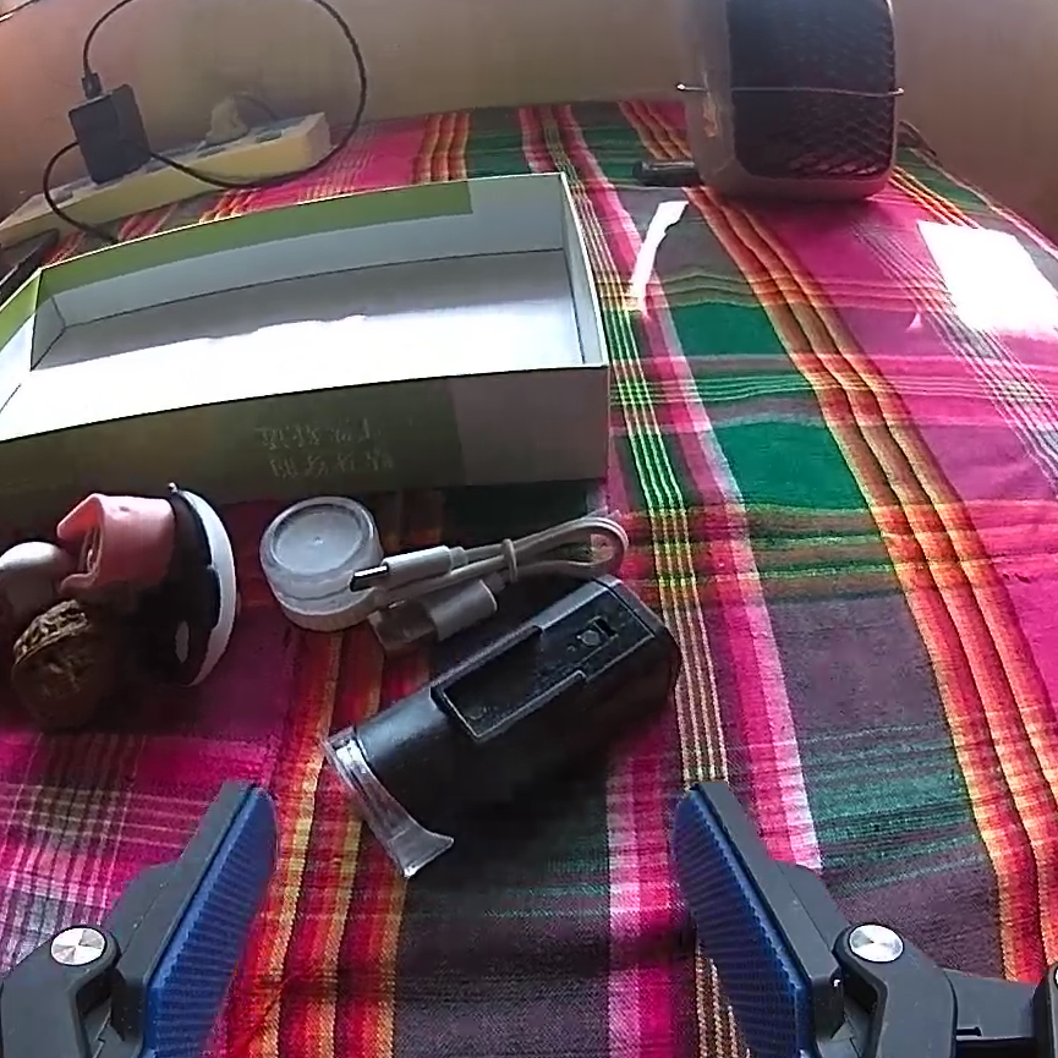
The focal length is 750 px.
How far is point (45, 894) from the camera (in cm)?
13.5
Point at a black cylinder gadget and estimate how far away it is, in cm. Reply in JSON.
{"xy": [592, 663], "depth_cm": 13.6}
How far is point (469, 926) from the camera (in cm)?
12.5
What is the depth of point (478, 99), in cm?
49.5
